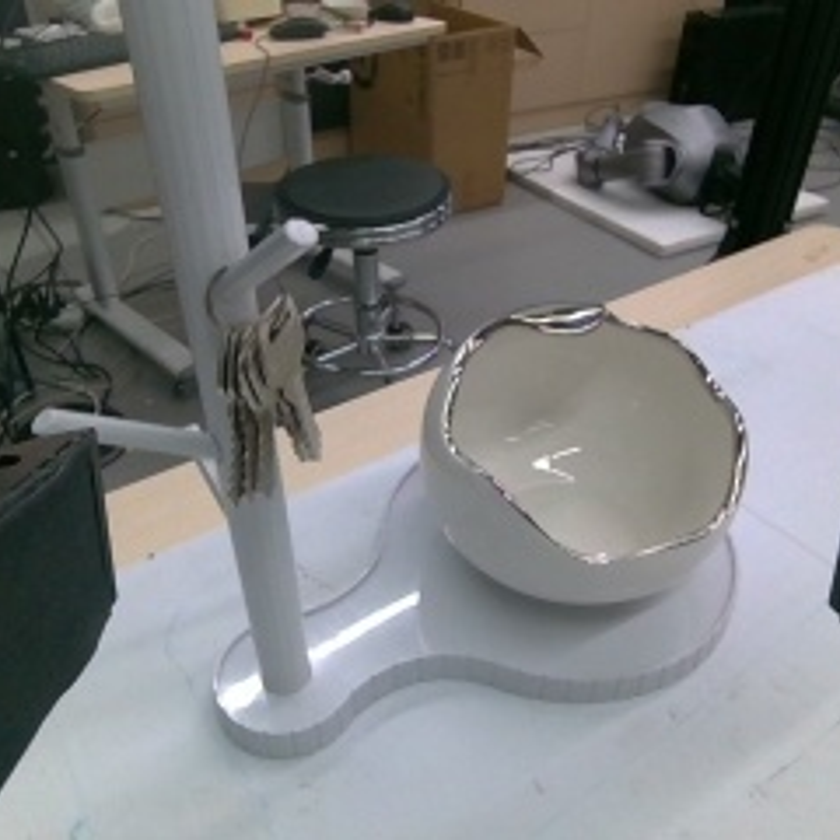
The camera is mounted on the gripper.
For a person standing where the camera is and facing the same way, which hand, right or left, is farther from the white eggshell-shaped bowl at (582,428)?
1) left
2) right
1) left

If I push the white eggshell-shaped bowl at (582,428) from its right side, will it move away from the centre or toward the centre of the photo?
1) away from the centre
2) toward the centre
2) toward the centre

